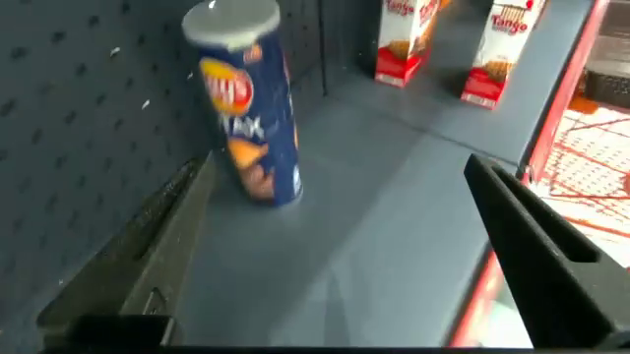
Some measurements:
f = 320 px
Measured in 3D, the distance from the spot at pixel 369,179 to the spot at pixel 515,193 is 0.27 m.
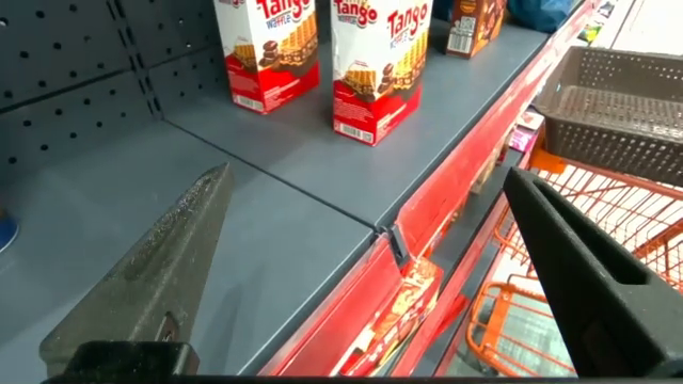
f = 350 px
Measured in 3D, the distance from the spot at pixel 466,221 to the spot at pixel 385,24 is 0.63 m.
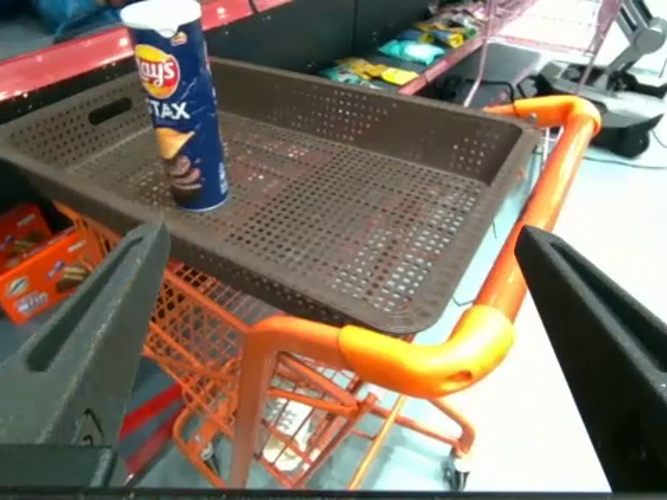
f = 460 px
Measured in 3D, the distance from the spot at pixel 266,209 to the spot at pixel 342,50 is 1.12 m.
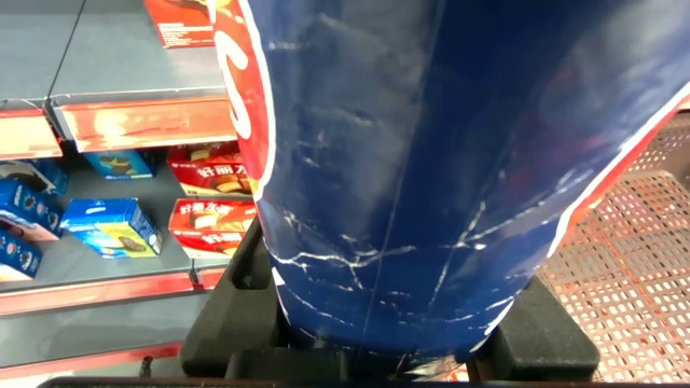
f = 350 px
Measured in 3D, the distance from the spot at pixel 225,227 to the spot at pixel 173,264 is 0.15 m.
